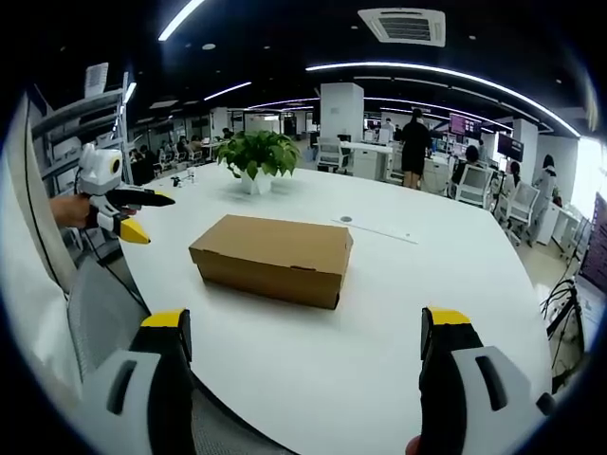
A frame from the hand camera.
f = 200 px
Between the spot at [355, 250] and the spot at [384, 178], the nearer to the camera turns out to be the spot at [355, 250].
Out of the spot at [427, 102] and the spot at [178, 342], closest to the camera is the spot at [178, 342].
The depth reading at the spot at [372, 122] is 5.5 meters.
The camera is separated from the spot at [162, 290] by 0.3 meters.
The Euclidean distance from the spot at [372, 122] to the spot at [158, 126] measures 6.9 meters.
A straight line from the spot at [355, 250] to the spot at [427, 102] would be 6.7 meters long.
